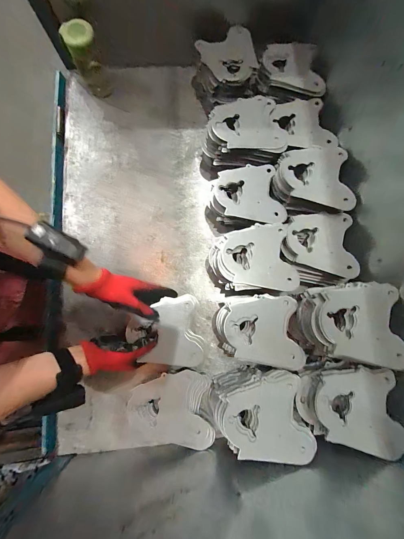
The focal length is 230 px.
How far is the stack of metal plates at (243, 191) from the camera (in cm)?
51.3
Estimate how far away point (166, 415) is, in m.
0.432
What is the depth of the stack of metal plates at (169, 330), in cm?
45.0
